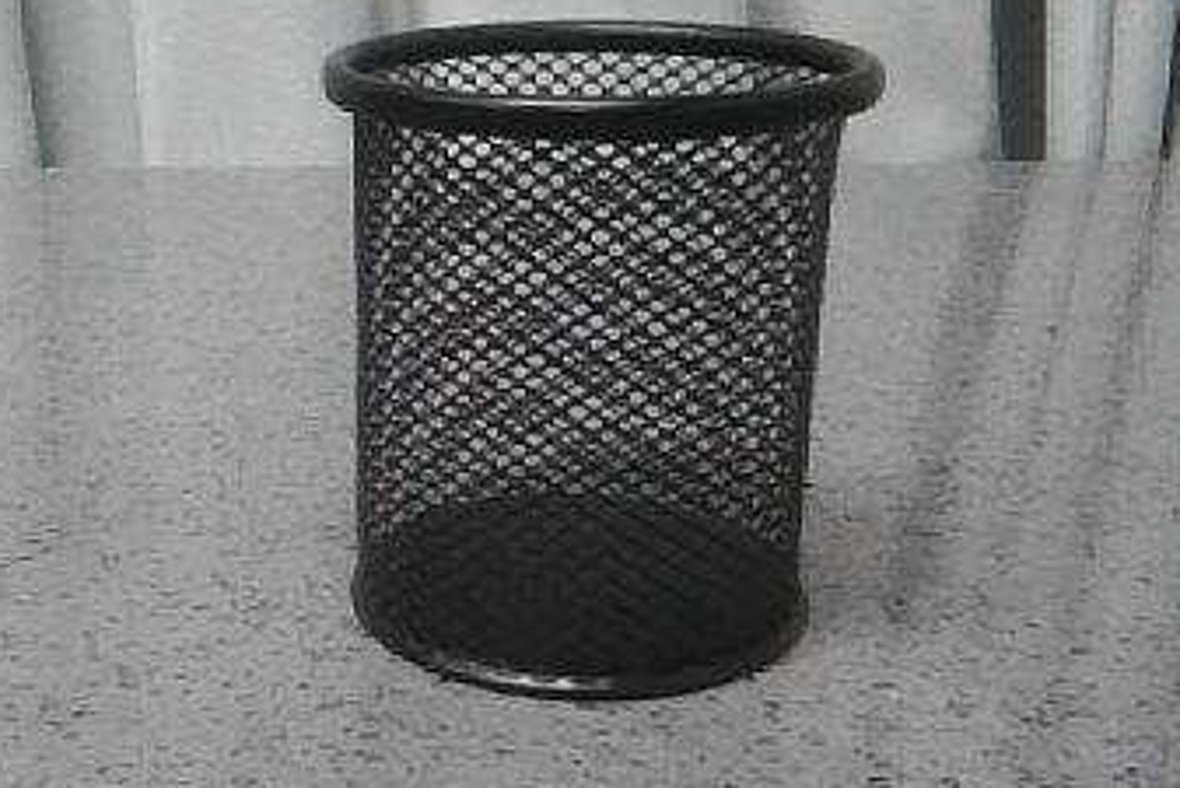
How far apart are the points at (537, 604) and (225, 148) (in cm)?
44.0
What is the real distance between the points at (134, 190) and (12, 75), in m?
0.074
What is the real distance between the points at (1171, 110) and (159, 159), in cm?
40.6
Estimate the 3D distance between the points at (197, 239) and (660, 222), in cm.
45.5
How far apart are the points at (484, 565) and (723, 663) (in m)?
0.042
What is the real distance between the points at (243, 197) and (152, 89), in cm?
5.4
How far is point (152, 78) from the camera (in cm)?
66.6
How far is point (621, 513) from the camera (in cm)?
26.7
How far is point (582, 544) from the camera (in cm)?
27.1
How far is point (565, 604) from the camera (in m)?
0.274
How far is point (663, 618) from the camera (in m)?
0.275
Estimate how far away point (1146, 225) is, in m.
0.708
